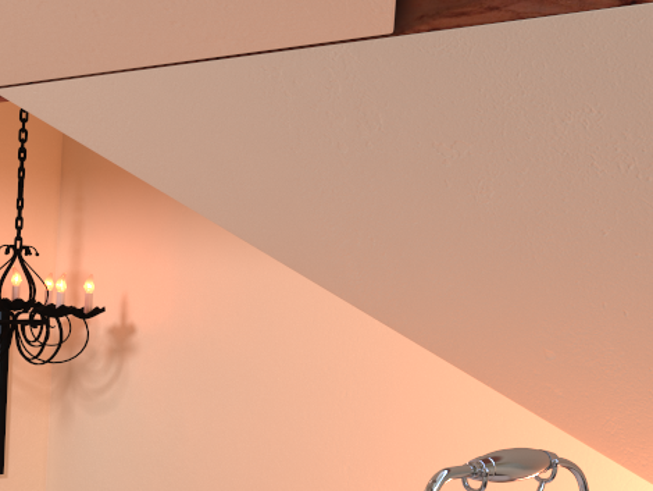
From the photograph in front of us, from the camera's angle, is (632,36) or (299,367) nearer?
(632,36)

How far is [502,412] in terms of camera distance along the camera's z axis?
3340 mm

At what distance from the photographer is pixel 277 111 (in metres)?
2.20

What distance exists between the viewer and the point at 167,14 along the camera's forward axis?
2.15 meters

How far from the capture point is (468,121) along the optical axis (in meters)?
1.97

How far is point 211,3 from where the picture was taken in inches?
81.7

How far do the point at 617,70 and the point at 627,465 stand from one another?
2.63 feet

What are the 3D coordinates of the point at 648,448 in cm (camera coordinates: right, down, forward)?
(57, 36, 218)

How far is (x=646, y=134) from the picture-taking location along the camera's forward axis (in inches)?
71.1

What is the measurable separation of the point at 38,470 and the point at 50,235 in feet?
2.95

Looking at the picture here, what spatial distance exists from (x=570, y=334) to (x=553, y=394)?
0.16 metres

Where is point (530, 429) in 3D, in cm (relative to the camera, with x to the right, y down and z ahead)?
(54, 49, 328)

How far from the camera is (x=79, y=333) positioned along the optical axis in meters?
4.53

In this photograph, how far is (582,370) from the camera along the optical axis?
2.16 m

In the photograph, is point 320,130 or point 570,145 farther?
point 320,130

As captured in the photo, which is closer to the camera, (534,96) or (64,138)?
(534,96)

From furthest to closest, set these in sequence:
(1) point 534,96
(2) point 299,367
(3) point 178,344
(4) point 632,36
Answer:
(3) point 178,344, (2) point 299,367, (1) point 534,96, (4) point 632,36

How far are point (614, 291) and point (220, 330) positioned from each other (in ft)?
7.25

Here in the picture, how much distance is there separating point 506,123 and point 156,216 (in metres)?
2.51

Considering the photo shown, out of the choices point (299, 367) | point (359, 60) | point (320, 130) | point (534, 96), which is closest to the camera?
point (534, 96)

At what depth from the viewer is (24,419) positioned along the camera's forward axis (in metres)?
4.54

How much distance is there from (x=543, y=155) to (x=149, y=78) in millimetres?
804

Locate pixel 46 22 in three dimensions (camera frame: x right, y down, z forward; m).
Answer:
(-0.53, -0.41, 2.33)
